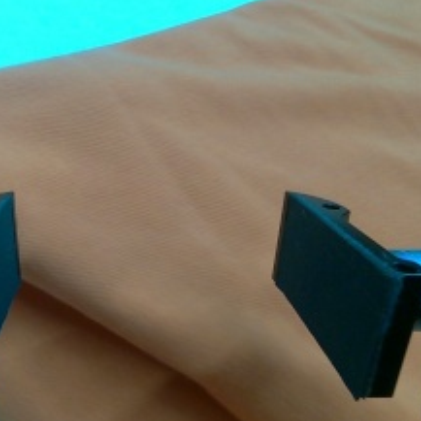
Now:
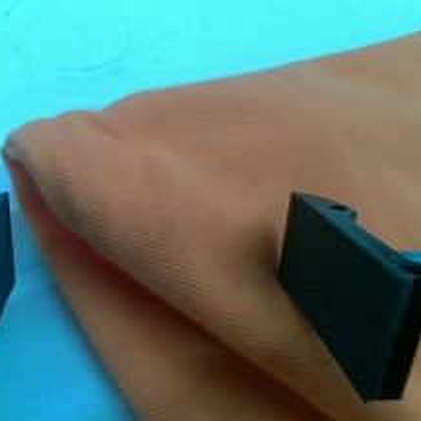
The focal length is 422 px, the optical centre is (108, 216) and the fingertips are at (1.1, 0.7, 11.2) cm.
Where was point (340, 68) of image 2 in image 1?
[142, 47]
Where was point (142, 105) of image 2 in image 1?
out of view
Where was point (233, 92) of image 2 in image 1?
[27, 74]
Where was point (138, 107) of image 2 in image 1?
out of view
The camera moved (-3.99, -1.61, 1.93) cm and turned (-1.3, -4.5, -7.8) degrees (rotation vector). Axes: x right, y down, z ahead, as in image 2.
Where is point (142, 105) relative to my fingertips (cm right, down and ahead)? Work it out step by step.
Same point in image 1: out of view, so can't triangulate
Depth by eye: about 11.2 cm
Right of the camera = (x - centre x) * depth / focal length = (142 - 108) * 11.2 / 422 = 0.9 cm
Down from the camera = (y - centre y) * depth / focal length = (105 - 216) * 11.2 / 422 = -2.9 cm
From the fingertips = (right, down, depth) - fingertips = (0.9, -2.9, 11.2) - (1.1, 0.7, 11.2) = (-0.2, -3.6, 0.0) cm
Between the fingers? no
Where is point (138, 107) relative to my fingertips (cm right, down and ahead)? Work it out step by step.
Same point in image 1: out of view, so can't triangulate
Depth by eye: about 11.1 cm
Right of the camera = (x - centre x) * depth / focal length = (138 - 108) * 11.1 / 422 = 0.8 cm
Down from the camera = (y - centre y) * depth / focal length = (107 - 216) * 11.1 / 422 = -2.9 cm
From the fingertips = (right, down, depth) - fingertips = (0.8, -2.9, 11.1) - (1.1, 0.7, 11.2) = (-0.3, -3.6, -0.1) cm
Between the fingers? no
